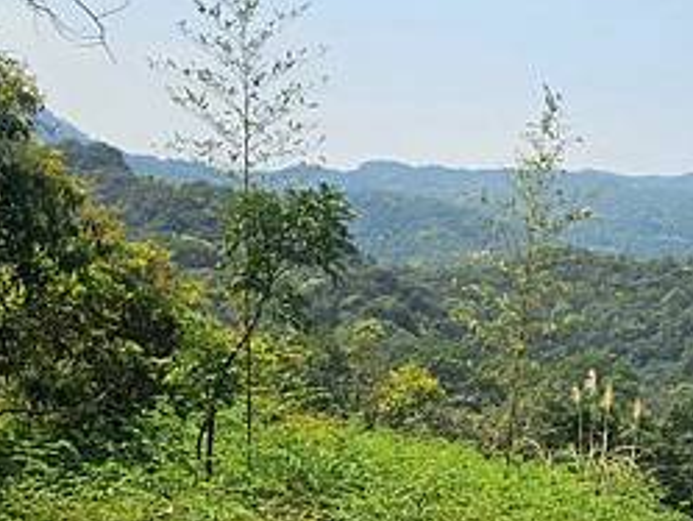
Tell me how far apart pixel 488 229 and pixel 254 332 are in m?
4.87

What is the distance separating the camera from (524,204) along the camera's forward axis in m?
11.5

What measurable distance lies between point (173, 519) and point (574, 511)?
11.3ft

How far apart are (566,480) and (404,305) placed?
26.3 metres

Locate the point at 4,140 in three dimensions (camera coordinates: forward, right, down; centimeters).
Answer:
(802, -254, -89)

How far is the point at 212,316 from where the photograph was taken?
29.4 ft

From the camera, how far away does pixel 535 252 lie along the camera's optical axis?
11.4m

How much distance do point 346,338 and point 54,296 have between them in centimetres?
935

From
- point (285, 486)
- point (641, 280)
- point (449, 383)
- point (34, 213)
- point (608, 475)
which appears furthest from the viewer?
point (641, 280)

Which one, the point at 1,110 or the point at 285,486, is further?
the point at 1,110

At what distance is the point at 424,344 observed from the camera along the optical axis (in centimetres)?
2290

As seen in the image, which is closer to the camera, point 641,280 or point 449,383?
point 449,383

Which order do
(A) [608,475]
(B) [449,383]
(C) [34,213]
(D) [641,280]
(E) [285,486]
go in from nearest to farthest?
(E) [285,486]
(C) [34,213]
(A) [608,475]
(B) [449,383]
(D) [641,280]

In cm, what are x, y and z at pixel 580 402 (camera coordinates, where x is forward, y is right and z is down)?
(1248, 309, 188)

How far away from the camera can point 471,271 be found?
12.6 metres

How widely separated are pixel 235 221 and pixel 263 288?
566 millimetres

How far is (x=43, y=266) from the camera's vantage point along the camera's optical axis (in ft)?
27.7

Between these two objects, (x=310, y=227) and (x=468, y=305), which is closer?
(x=310, y=227)

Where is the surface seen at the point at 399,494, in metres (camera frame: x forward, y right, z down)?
(6.61, 0.37, 1.60)

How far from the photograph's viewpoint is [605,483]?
32.7 feet

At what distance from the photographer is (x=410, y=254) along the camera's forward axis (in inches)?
3025

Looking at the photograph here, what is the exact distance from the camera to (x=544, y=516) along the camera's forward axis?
6.75m

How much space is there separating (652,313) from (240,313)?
34.9 m
